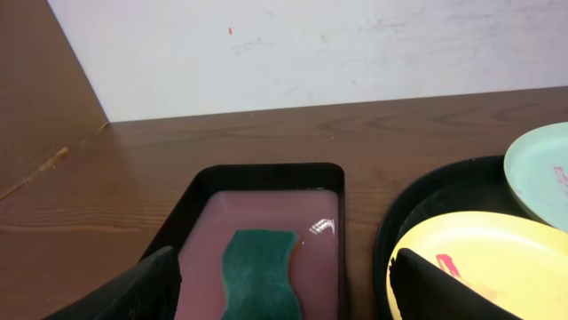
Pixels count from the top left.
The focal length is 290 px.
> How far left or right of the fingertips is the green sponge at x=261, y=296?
1.9 centimeters left
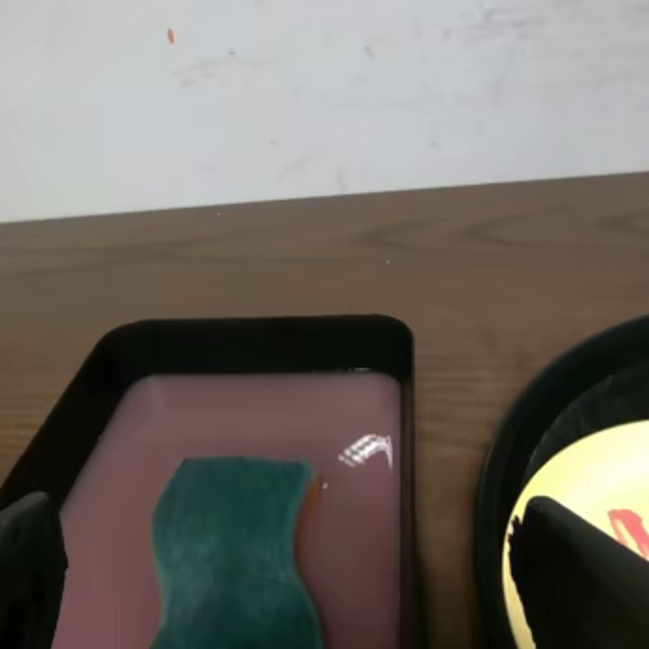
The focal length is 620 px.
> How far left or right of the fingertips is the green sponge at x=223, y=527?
2.7 centimeters left
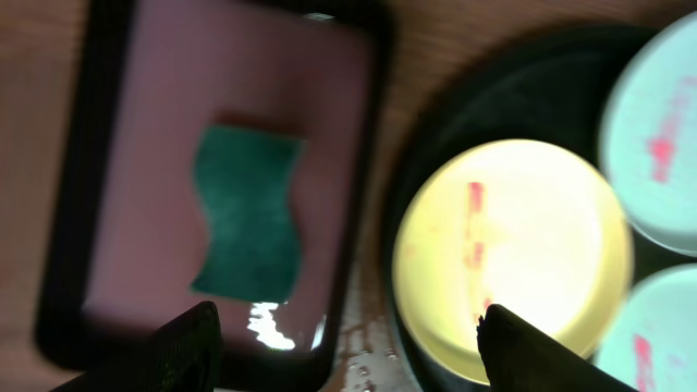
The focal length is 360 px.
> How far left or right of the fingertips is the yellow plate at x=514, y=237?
13.0 centimeters right
